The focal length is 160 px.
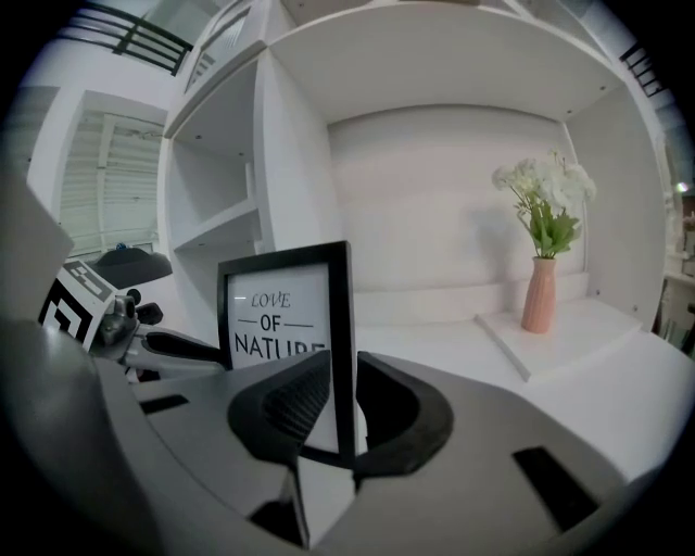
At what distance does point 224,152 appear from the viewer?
0.31m

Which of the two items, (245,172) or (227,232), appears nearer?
(227,232)

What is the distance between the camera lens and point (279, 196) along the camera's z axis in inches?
6.30

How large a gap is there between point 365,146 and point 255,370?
1.450ft

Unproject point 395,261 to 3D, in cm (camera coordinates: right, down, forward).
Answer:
(11.4, -3.1, 36.5)

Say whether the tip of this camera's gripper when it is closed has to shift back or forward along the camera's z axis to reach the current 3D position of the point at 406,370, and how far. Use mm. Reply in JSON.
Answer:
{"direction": "back", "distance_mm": 30}

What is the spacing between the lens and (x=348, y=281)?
0.12 m

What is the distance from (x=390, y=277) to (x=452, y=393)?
0.33m

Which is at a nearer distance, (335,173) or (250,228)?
(250,228)

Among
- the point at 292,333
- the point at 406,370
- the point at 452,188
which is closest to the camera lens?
the point at 406,370

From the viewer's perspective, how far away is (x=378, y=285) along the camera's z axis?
384 millimetres

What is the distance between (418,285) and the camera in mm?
357

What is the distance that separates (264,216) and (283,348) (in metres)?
0.12

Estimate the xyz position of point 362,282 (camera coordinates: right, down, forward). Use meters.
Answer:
(0.039, 0.020, 0.394)

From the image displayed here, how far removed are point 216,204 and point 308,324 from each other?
16.03 inches

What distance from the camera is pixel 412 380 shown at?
0.07 m

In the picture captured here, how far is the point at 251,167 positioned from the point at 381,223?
16.48 inches

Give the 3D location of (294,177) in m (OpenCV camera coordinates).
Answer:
(-0.066, -0.126, 0.190)

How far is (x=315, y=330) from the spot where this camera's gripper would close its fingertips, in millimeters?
24

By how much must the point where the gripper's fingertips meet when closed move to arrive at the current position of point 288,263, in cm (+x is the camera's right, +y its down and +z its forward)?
(-4.2, -6.3, 2.8)

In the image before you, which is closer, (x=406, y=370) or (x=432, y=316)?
(x=406, y=370)

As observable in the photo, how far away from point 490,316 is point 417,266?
200 mm

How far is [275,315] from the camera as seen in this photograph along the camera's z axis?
0.13m

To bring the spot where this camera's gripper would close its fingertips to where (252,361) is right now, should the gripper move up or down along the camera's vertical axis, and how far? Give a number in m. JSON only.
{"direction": "down", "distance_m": 0.028}

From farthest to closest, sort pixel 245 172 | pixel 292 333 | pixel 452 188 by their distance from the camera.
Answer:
pixel 245 172
pixel 452 188
pixel 292 333

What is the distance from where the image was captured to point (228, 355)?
0.463 feet

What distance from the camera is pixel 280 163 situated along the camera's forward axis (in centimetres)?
16.0
